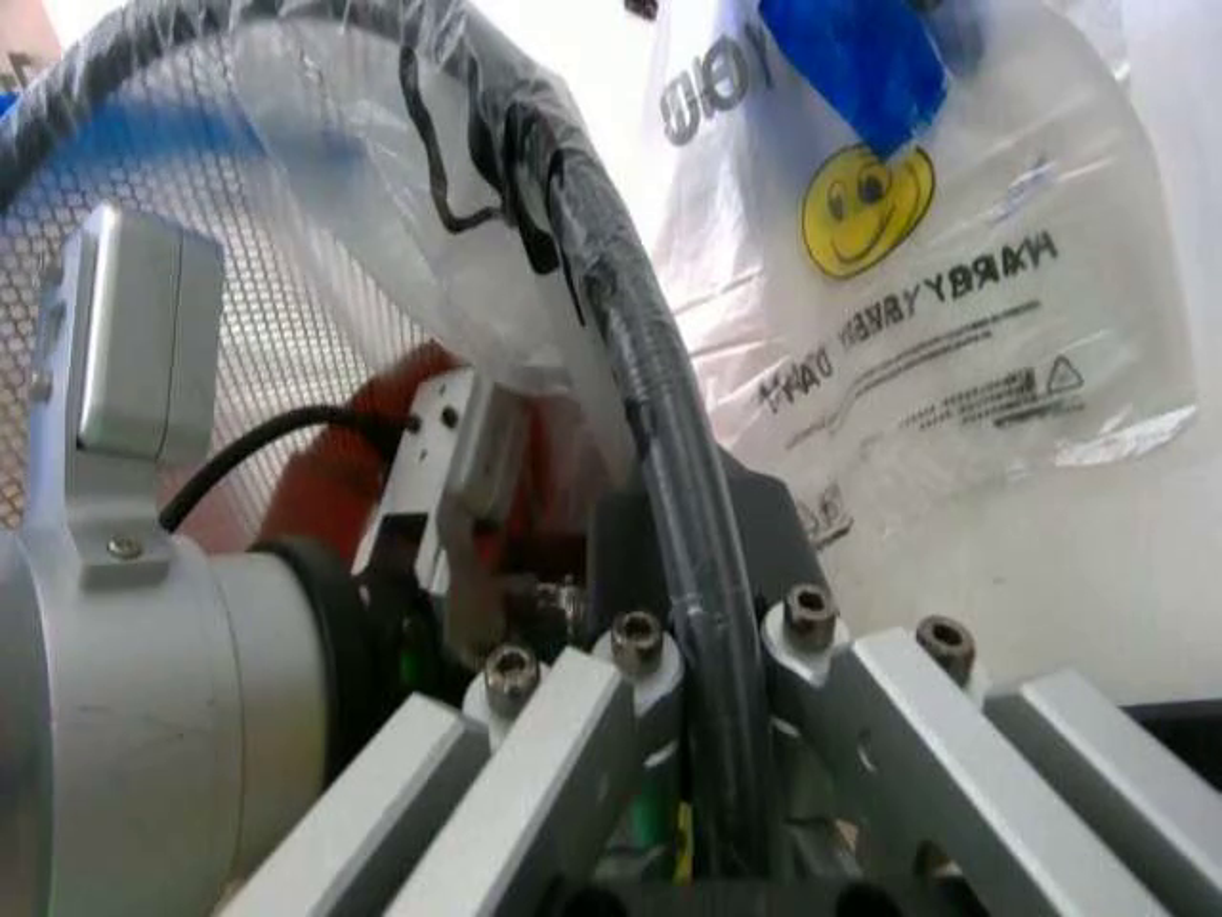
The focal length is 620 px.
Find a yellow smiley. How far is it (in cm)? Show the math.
Pixel: (863, 205)
Opposite edges: (811, 254), (918, 148)
Size in pixels = √((918 − 811)² + (254 − 148)²) = 151 px
Actual size ≈ 9.1 cm
Depth = focal length × actual size ÷ size in pixels = 620 × 9.1 ÷ 151 = 37.4 cm
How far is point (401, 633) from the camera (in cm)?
18.3
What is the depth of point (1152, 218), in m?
0.343
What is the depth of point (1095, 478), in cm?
39.1
